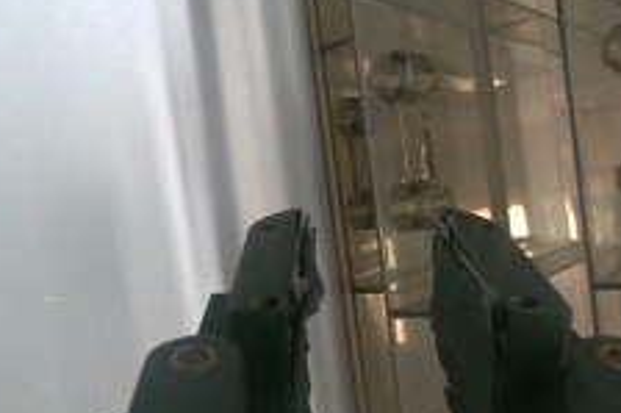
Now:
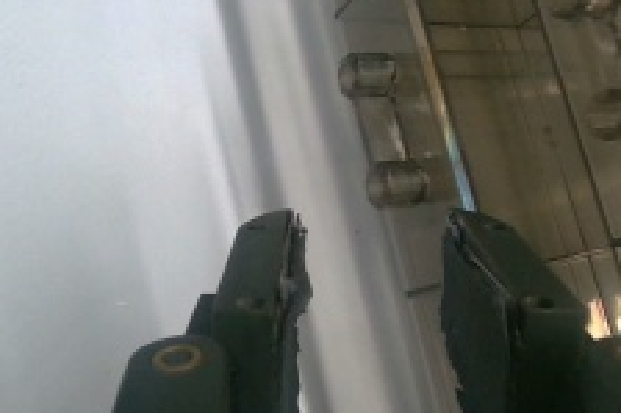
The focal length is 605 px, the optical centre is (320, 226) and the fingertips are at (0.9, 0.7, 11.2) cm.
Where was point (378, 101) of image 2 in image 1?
[412, 110]
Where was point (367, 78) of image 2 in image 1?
[410, 83]
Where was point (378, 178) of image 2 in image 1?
[410, 198]
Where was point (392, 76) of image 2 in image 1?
[434, 85]
